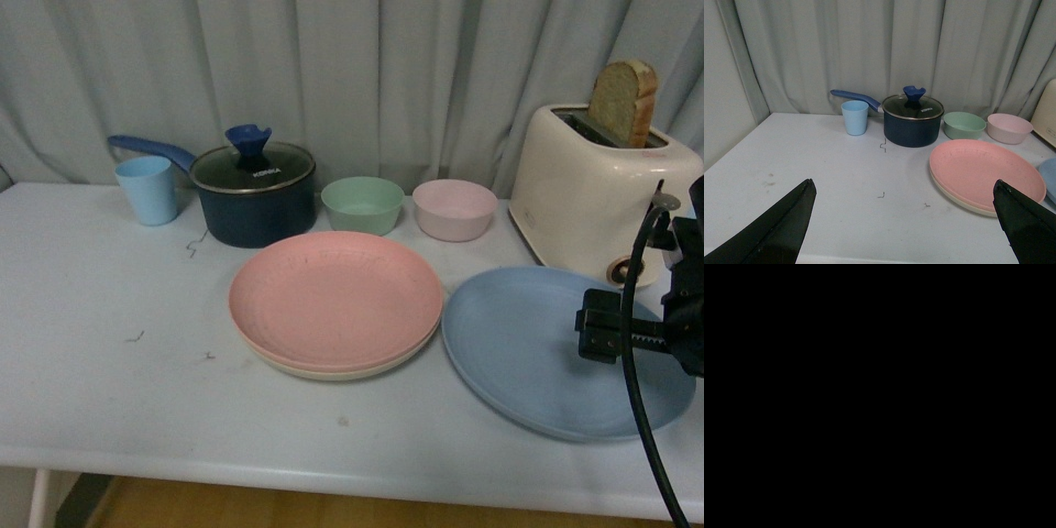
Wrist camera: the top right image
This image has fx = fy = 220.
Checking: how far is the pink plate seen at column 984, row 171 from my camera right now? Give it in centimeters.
49.3 cm
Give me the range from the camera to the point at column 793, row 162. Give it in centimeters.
52.9 cm
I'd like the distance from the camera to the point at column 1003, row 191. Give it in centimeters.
9.3 cm
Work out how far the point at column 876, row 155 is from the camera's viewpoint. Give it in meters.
0.556 m
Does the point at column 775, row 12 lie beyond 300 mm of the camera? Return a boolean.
true
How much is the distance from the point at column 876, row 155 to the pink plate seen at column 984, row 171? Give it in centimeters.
25.4 cm
